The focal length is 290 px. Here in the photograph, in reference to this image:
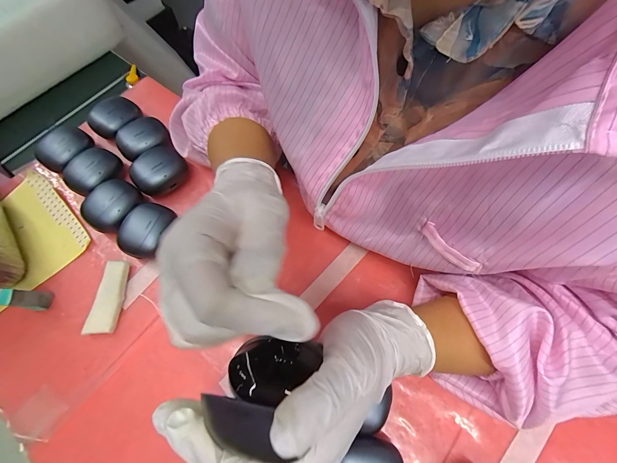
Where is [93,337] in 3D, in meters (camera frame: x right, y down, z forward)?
(-0.199, 0.099, 0.270)

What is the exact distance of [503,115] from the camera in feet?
0.432

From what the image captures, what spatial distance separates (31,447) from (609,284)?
1.430 feet

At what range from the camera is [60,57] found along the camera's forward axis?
42.4 cm

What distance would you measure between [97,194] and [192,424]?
0.864ft

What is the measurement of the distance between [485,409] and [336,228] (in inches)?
7.19

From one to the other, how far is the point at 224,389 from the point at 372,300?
0.154 m

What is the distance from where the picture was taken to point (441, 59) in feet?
0.569

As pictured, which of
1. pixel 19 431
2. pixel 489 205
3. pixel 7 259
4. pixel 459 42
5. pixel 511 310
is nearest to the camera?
pixel 459 42

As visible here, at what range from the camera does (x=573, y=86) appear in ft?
0.346

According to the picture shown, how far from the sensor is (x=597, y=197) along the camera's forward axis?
5.08 inches

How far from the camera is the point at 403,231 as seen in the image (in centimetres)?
22.5

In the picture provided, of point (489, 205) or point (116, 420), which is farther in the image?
point (116, 420)

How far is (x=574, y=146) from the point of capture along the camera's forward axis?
104 millimetres

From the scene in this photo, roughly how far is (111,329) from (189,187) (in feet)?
0.530

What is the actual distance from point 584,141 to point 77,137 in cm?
43.9

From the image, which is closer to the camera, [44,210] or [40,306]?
[40,306]

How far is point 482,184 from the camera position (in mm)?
169

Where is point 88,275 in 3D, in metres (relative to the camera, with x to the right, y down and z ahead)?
(-0.225, 0.045, 0.298)

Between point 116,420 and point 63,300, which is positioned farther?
point 63,300

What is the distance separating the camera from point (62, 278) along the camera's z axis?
296 mm

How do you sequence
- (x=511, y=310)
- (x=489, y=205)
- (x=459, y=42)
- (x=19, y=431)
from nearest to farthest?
1. (x=459, y=42)
2. (x=489, y=205)
3. (x=511, y=310)
4. (x=19, y=431)

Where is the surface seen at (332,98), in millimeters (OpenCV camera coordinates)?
(18, -99, 217)
